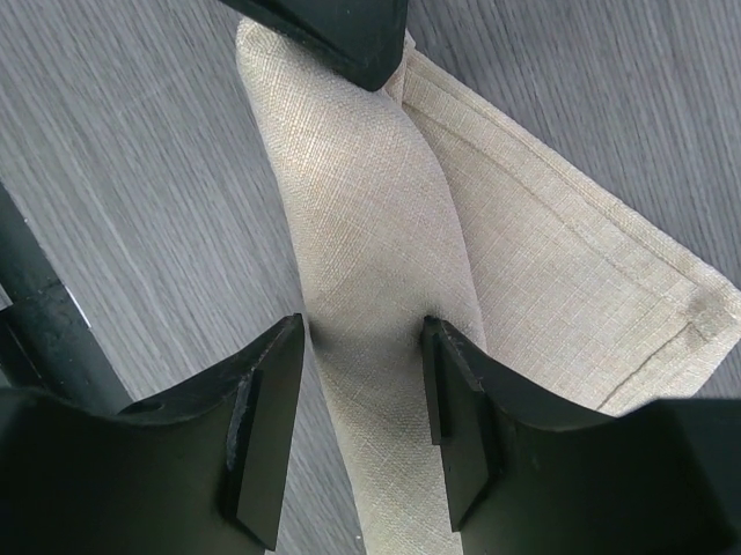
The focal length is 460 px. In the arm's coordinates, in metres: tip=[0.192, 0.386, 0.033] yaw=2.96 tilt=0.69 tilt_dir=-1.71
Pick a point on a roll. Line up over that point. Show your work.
Roll: at (371, 207)
Spot straight below the gripper: (363, 331)
Error right in the image: about 0.003 m
Error up in the image: about 0.041 m
Image right, in the arm's axes = (cos(yaw), sin(yaw)) = (cos(2.96), sin(2.96)) = (-0.984, 0.181)
Image up, in the arm's axes = (-sin(yaw), cos(yaw)) = (-0.181, -0.984)
Move = error right * image right + error up * image up = 0.003 * (-0.984, 0.181) + 0.041 * (-0.181, -0.984) = (-0.010, -0.040) m
Goal = tip + move = (0.192, 0.386) + (-0.010, -0.040) = (0.182, 0.346) m
Length of the move = sqrt((-0.010)^2 + (-0.040)^2) = 0.041 m
Already lined up (within 0.02 m)? 0.041 >= 0.02, so no
